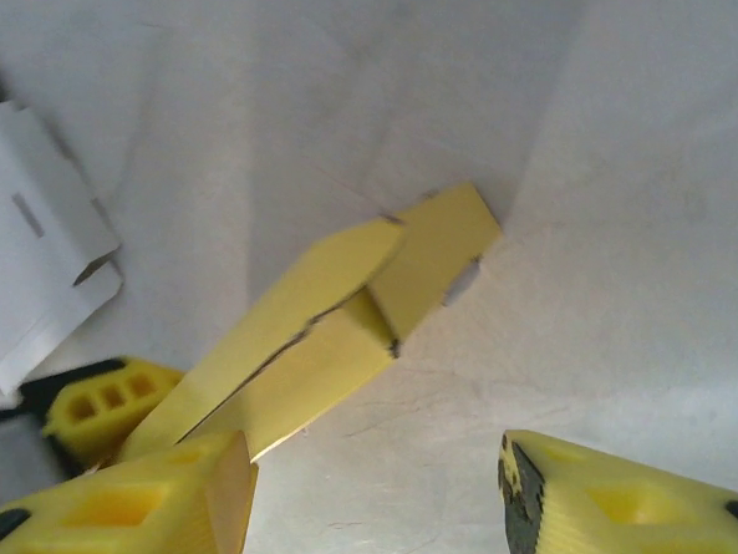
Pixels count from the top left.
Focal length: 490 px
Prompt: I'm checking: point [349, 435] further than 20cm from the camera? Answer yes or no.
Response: Yes

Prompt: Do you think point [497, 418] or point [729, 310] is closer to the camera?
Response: Point [729, 310]

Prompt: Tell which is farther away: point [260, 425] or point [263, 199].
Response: Point [263, 199]

